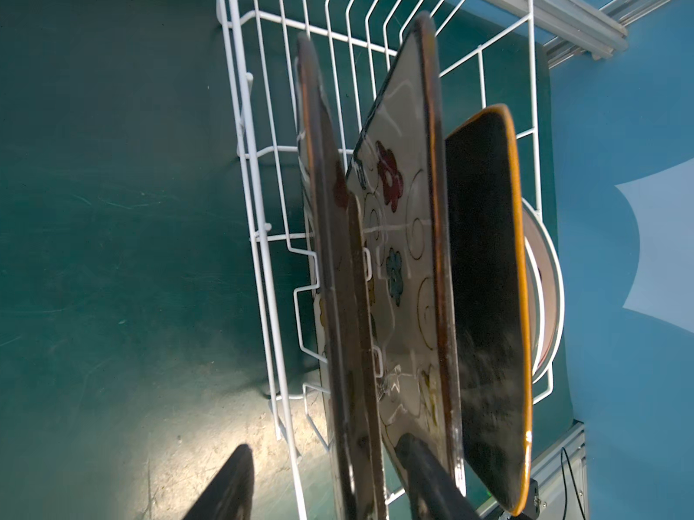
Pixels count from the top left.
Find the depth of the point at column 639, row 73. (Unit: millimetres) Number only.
557
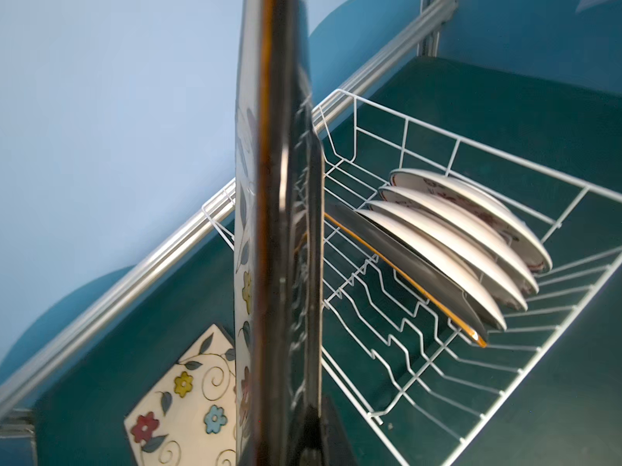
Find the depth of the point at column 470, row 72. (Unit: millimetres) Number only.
623
